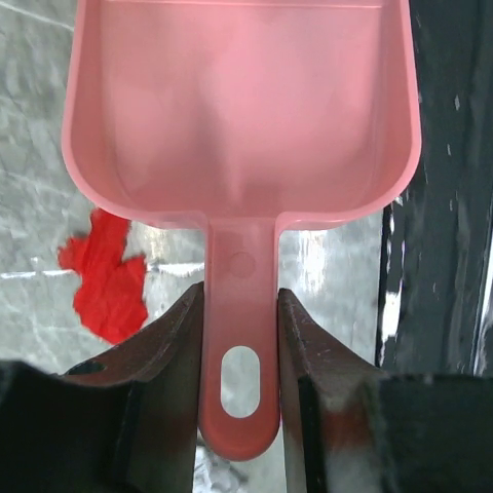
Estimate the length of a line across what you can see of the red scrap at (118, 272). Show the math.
Physical span ≈ 3.7 cm
Endpoints: (81, 285), (145, 263)
Span in pixels = √((145 − 81)² + (285 − 263)²) = 68 px
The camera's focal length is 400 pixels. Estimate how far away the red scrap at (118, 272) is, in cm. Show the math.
Distance = focal length × physical span ÷ span in pixels = 400 × 3.7 ÷ 68 = 21.8 cm
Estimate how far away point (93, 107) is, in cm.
17.0
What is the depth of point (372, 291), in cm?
24.0
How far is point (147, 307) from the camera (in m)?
0.23
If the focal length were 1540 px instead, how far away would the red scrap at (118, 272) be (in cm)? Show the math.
Distance = focal length × physical span ÷ span in pixels = 1540 × 3.7 ÷ 68 = 83.8 cm
